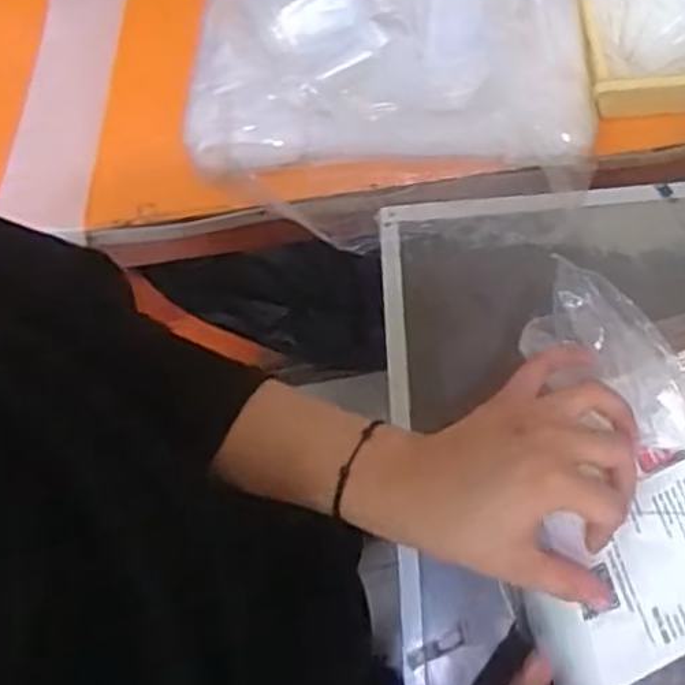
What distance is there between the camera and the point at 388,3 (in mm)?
573

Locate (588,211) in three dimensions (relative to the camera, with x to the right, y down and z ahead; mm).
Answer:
(181, -96, 547)

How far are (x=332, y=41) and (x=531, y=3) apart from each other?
16.7 centimetres

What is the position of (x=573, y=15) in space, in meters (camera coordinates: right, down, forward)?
(0.186, -0.267, 0.574)

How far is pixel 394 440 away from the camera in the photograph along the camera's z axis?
395 millimetres

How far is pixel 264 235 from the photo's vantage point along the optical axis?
2.066ft

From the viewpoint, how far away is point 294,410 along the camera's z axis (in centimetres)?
41.0

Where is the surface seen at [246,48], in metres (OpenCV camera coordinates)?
(-0.074, -0.226, 0.586)

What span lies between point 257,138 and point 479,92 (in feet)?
0.564

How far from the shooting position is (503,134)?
0.576m

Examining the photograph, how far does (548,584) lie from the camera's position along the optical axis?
1.225 feet

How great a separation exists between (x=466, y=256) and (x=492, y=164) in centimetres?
8.2

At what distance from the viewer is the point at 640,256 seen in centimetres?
54.3

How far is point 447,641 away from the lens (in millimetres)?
512

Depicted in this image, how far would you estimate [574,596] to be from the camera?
38.1cm
